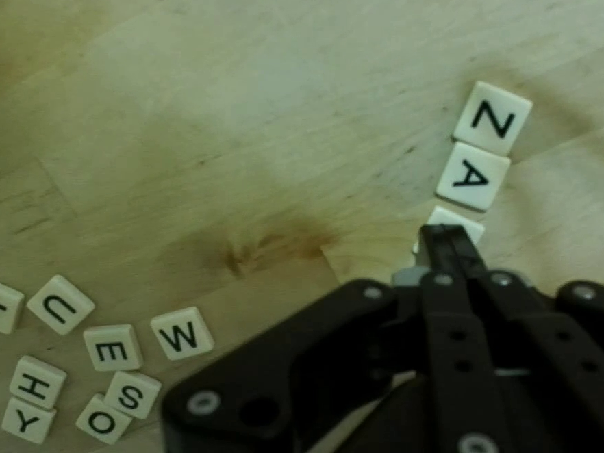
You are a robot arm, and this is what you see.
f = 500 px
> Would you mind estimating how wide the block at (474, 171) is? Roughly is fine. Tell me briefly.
The width of the block at (474, 171) is 2 centimeters.
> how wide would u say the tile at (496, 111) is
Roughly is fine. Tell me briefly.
A grasp on the tile at (496, 111) requires a jaw opening of about 2 centimeters.
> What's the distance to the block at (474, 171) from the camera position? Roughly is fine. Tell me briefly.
The z-distance from the camera to the block at (474, 171) is 16 centimeters.
